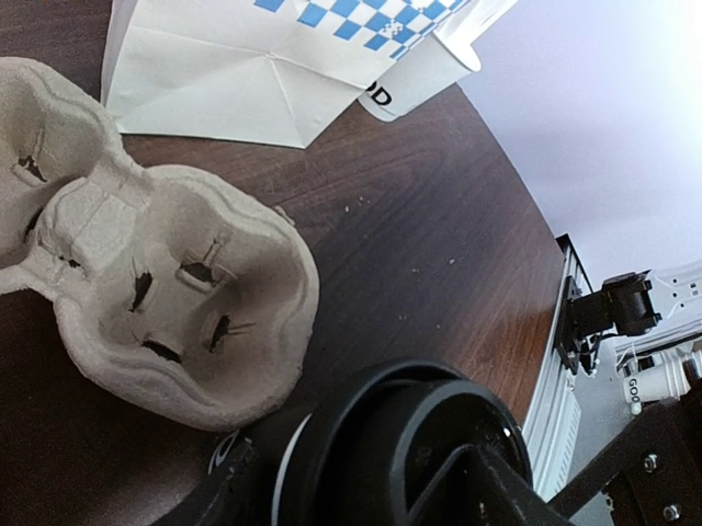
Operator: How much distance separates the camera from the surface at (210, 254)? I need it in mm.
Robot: 172
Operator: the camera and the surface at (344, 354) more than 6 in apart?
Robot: Yes.
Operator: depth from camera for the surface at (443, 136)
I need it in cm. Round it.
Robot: 45
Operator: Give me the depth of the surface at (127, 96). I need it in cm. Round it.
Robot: 15
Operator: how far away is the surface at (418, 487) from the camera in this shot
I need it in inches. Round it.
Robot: 3
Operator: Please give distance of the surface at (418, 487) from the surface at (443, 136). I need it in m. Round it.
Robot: 0.44
